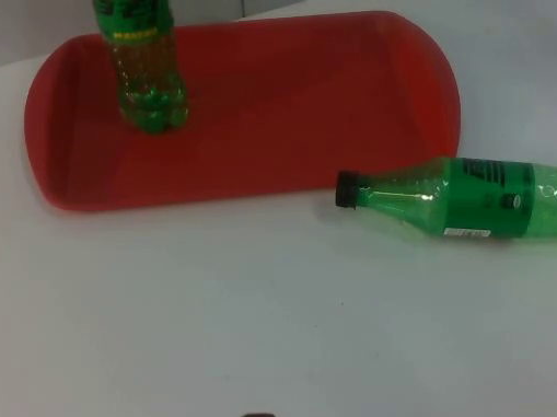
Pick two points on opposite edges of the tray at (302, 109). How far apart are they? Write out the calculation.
Real size ≈ 38.0 cm
Edges: (24, 130), (457, 89)
Apparent size = √((457 - 24)² + (130 - 89)²) = 435 px
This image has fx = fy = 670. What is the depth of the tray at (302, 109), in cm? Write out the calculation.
Depth = focal length × real size / apparent size = 670 × 38.0 / 435 = 58.5 cm
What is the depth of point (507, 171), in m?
0.496
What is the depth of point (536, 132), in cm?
61.3
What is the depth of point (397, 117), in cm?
62.2
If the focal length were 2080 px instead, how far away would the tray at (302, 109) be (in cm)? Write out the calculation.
Depth = focal length × real size / apparent size = 2080 × 38.0 / 435 = 181.7 cm
